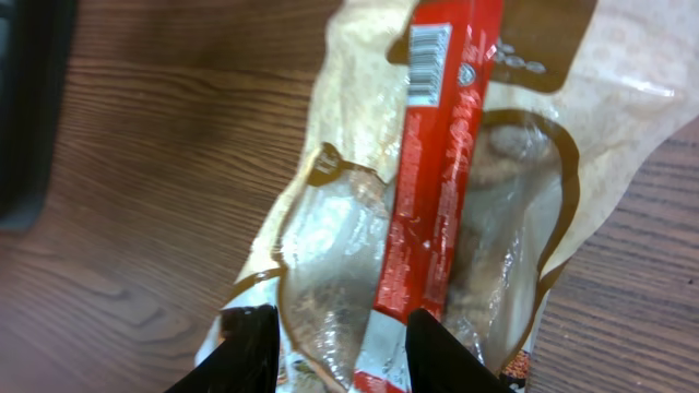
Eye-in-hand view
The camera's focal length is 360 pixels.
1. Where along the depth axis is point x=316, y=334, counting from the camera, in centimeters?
About 14.7 cm.
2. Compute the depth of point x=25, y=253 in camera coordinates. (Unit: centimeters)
About 30.7 cm.
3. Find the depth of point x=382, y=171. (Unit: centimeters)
About 14.4 cm.
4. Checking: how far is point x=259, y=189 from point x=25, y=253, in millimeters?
About 254 mm.
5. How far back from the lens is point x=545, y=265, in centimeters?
About 14.2 cm.
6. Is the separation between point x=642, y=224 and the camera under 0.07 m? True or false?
False.
